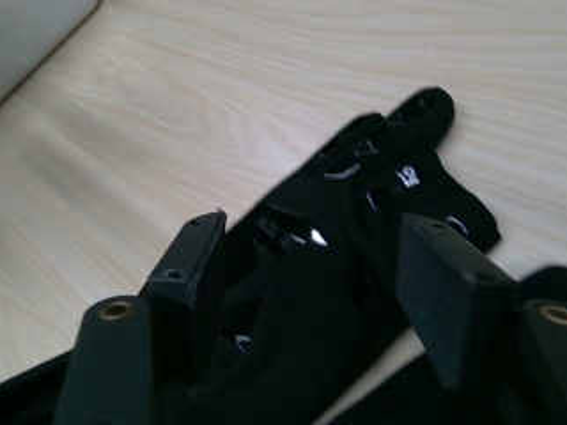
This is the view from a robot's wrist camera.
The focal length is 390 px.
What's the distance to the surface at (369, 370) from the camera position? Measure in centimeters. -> Looks like 15.9 cm.
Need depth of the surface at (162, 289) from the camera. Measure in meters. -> Roughly 0.070 m.
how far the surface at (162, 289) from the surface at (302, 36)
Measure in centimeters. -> About 24.9 cm, straight-line.
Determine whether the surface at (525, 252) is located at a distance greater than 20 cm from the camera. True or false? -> False.
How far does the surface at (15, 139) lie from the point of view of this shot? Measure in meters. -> Depth: 0.330 m.
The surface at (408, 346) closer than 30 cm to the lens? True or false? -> True.
